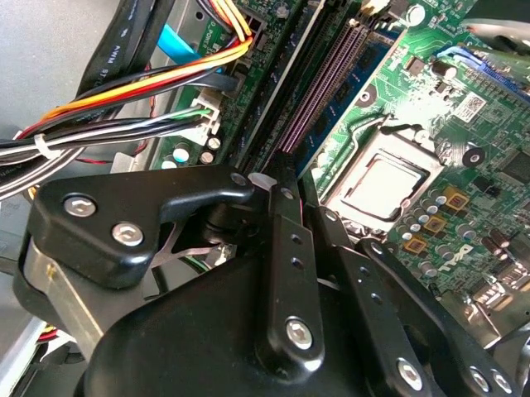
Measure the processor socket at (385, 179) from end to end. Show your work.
Real span ≈ 5.5 cm
Endpoints: (352, 220), (415, 143)
Span in the image = √((415 - 352)² + (220 - 143)²) = 99 px
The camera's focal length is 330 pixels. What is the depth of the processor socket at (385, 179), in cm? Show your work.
Distance = focal length × real span / span in the image = 330 × 5.5 / 99 = 18.3 cm
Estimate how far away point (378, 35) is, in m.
0.13
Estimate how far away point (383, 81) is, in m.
0.16
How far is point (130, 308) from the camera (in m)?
0.07
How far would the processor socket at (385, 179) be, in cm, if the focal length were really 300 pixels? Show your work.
Distance = focal length × real span / span in the image = 300 × 5.5 / 99 = 16.7 cm
